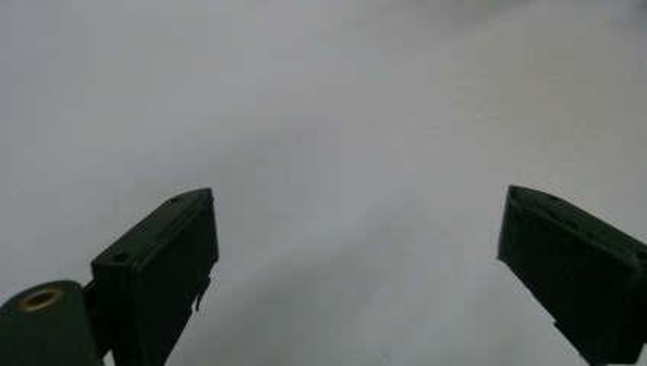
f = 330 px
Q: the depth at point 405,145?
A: About 17.9 centimetres
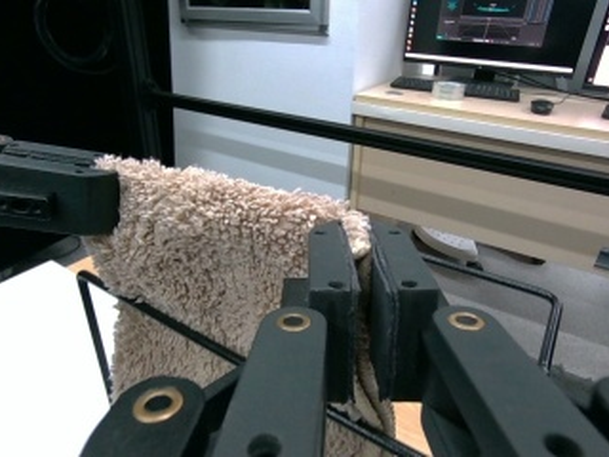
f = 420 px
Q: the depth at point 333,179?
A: About 154.1 centimetres
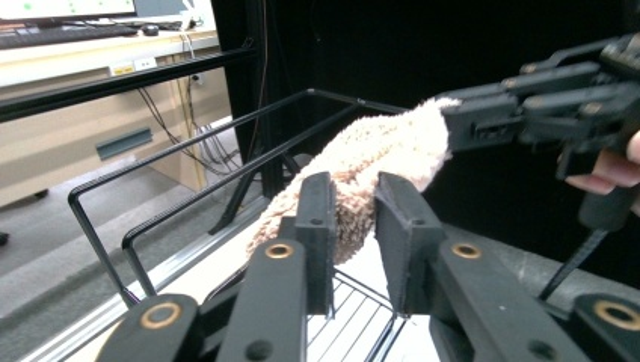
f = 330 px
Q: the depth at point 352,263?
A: About 46.5 centimetres
